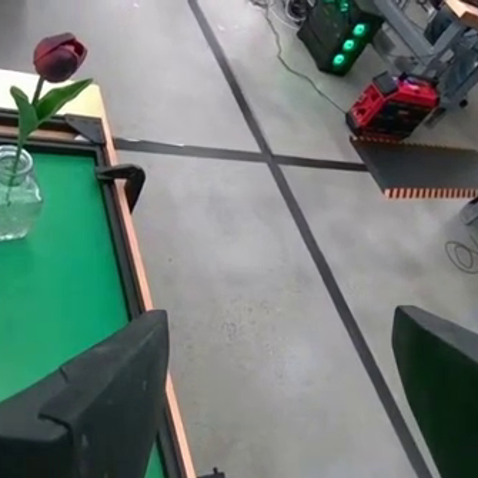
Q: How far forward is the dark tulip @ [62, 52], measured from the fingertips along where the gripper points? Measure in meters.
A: About 0.331 meters, forward only.
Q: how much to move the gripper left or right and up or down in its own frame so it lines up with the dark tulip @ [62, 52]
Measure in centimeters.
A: Go 15.3 centimeters to the left and 7.9 centimeters up.
